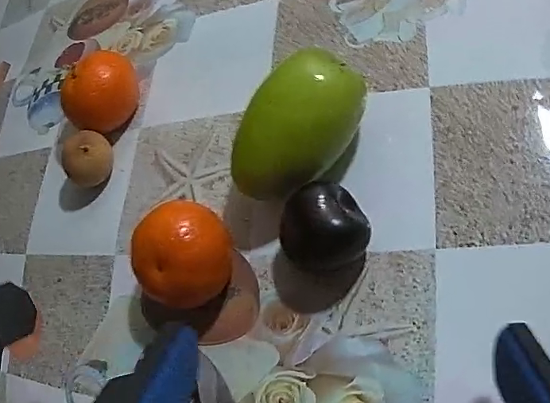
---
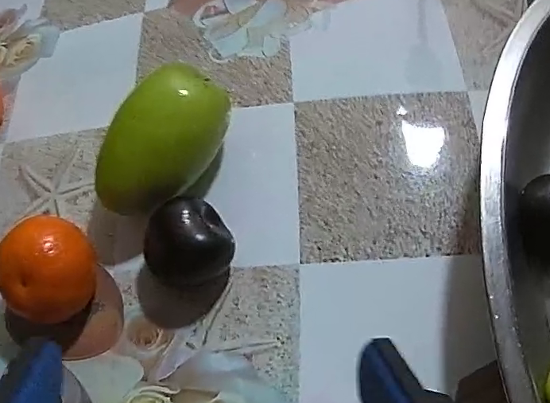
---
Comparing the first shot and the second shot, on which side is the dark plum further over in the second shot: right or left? Left
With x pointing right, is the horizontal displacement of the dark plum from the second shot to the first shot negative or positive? Positive
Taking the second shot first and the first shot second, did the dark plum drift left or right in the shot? Right
